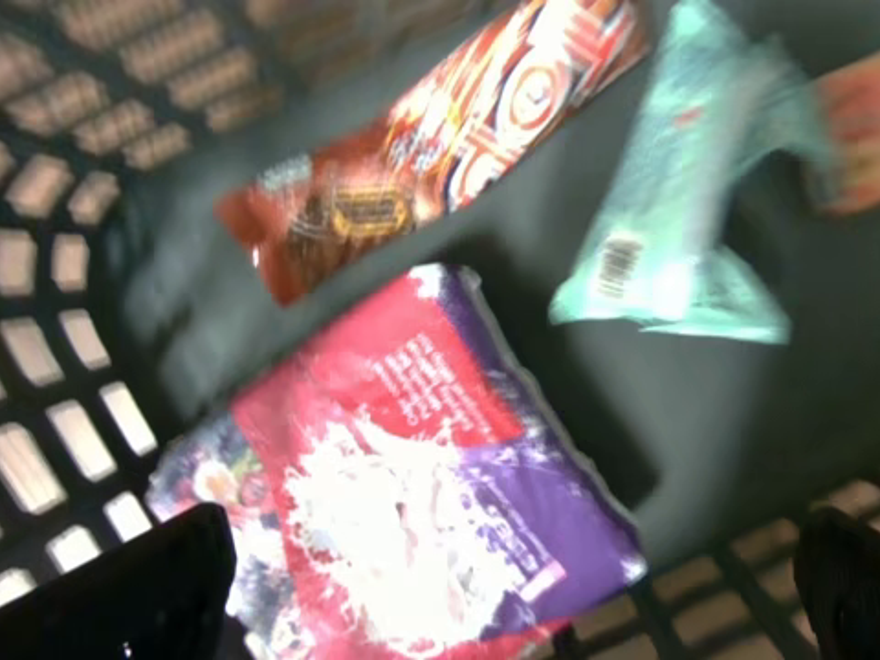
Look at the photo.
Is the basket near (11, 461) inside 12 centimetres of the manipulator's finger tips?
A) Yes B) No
B) No
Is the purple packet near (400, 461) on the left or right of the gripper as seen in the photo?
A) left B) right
A) left
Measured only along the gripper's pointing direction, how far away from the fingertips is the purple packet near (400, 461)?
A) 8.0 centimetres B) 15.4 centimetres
A) 8.0 centimetres
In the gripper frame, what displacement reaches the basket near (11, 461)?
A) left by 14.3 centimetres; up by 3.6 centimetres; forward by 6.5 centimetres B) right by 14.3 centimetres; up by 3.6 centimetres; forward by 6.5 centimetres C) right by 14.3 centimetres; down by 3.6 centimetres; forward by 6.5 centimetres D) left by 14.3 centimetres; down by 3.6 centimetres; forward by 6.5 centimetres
D) left by 14.3 centimetres; down by 3.6 centimetres; forward by 6.5 centimetres
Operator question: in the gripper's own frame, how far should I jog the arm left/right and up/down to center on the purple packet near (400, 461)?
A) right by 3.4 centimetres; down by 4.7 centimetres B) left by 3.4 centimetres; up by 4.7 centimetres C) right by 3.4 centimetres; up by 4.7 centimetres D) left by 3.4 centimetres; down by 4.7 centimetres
D) left by 3.4 centimetres; down by 4.7 centimetres
